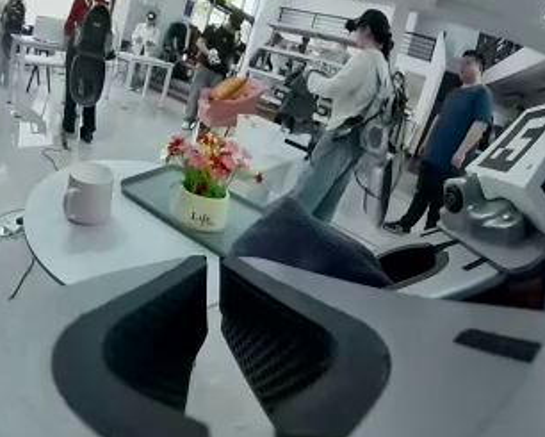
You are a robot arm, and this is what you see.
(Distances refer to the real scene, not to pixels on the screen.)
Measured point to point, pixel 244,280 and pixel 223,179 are 40 centimeters apart.
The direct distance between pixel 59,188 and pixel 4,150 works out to 169 centimeters.
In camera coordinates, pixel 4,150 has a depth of 129 centimeters.
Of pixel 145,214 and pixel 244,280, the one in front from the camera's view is pixel 244,280.
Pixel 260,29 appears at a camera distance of 376 centimeters.
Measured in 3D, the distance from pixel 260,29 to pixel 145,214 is 449 centimeters.
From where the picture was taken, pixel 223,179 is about 49 centimeters away.
